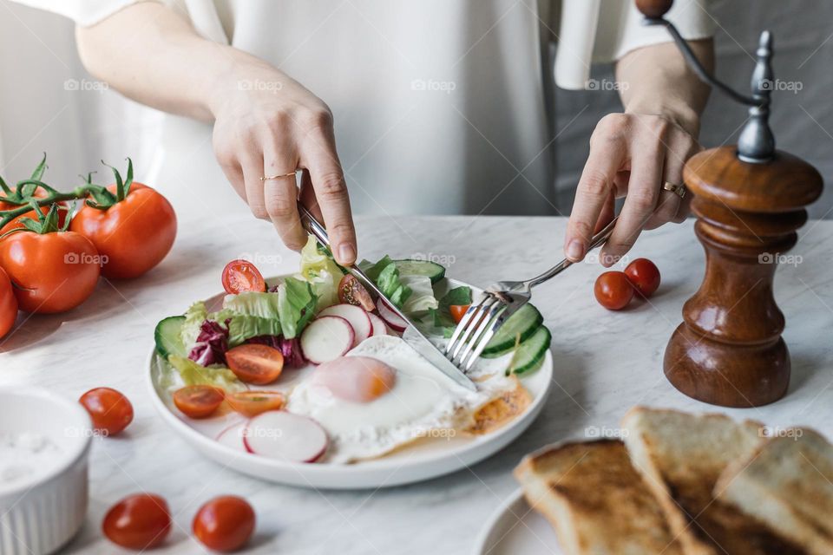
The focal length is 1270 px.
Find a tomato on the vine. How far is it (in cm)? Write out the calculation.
Position in the image: (127, 226)
Edge pixels: (111, 168), (145, 271)
Span in pixels = sqrt((145 - 111)^2 + (271 - 168)^2) = 108 px
True span: about 8.4 cm
Distance from the camera = focal length * true span / span in pixels = 1270 * 8.4 / 108 = 98.8 cm
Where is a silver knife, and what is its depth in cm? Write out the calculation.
Position in the image: (410, 329)
Edge pixels: (298, 204), (469, 389)
Span in pixels = sqrt((469 - 298)^2 + (389 - 204)^2) = 252 px
True span: about 16.8 cm
Distance from the camera = focal length * true span / span in pixels = 1270 * 16.8 / 252 = 84.7 cm
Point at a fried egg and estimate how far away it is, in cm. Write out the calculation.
Position in the image: (387, 398)
Edge pixels: (286, 407), (515, 386)
Span in pixels = sqrt((515 - 286)^2 + (407 - 386)^2) = 230 px
True span: about 13.9 cm
Distance from the camera = focal length * true span / span in pixels = 1270 * 13.9 / 230 = 76.8 cm
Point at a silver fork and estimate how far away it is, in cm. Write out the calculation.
Position in the image: (501, 309)
Edge pixels: (445, 355), (617, 217)
Span in pixels = sqrt((617 - 445)^2 + (355 - 217)^2) = 221 px
True span: about 14.7 cm
Distance from the camera = focal length * true span / span in pixels = 1270 * 14.7 / 221 = 84.5 cm
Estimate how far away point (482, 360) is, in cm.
84.3
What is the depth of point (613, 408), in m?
0.820
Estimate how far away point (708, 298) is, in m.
0.803
